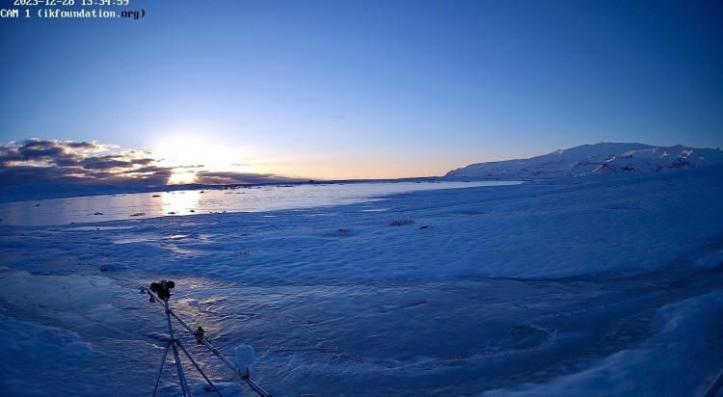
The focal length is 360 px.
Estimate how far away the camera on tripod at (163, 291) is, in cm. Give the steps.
Edges: (149, 287), (174, 287)
Physical span: about 33.5 cm
Apparent span = 174 - 149 = 25 px
Distance = focal length * physical span / apparent span = 360 * 33.5 / 25 = 482.4 cm
